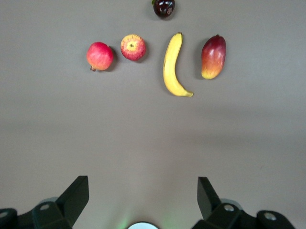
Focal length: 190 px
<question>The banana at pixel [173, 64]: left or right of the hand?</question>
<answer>Right</answer>
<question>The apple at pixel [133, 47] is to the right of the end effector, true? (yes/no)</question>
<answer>No</answer>
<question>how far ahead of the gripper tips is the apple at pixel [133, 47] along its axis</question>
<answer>37.4 centimeters</answer>
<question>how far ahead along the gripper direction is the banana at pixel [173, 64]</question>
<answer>39.7 centimeters</answer>
